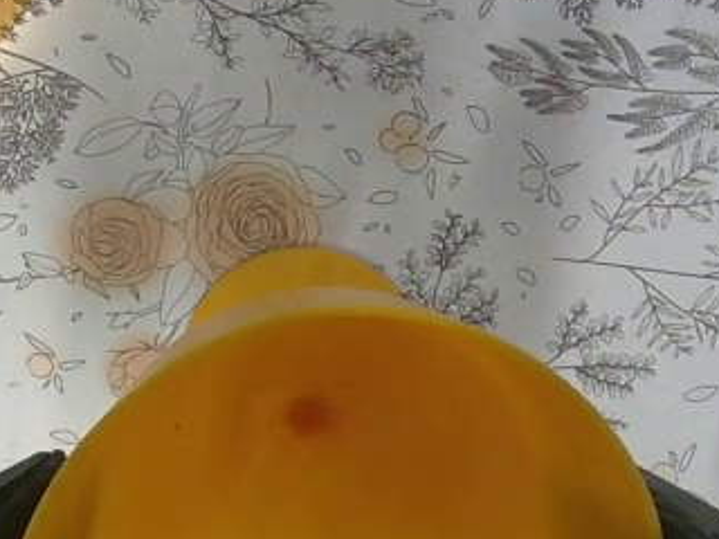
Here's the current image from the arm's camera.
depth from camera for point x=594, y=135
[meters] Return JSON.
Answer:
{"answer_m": 0.271}
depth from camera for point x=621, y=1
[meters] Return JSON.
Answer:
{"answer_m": 0.268}
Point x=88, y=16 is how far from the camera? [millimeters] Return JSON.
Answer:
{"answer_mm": 254}
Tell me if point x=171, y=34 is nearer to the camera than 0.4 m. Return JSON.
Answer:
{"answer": true}
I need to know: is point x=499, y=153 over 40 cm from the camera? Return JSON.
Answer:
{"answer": false}
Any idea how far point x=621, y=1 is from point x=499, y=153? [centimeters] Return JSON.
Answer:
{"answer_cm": 5.6}
